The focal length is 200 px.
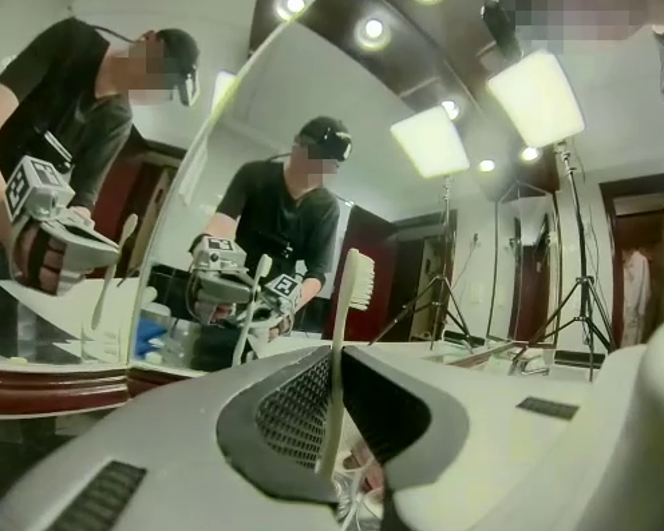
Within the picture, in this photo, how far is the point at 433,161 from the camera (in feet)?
3.146

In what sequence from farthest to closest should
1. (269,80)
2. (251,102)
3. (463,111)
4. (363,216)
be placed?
(363,216) → (251,102) → (269,80) → (463,111)

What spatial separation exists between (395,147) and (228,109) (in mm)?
1381

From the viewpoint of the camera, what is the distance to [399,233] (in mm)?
2337

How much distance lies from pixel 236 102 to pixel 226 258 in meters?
1.564

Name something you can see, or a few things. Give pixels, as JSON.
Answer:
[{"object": "white toothbrush", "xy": [342, 321]}]

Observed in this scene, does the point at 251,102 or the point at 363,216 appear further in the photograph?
the point at 363,216

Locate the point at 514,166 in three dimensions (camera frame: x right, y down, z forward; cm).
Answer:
(116.4, -59.8, 91.9)

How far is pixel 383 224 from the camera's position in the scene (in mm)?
2227

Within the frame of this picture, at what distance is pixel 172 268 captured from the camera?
123.9cm

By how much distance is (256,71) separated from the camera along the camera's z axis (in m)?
0.891

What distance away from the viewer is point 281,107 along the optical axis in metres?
1.196

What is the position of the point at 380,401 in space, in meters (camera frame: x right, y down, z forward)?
(0.020, 0.058, 0.076)

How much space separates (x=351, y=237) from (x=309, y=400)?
6.365 ft

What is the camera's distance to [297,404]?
0.251 feet

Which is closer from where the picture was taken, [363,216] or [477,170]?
[477,170]

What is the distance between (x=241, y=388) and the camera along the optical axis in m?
0.066

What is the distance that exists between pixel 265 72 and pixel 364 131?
798 millimetres
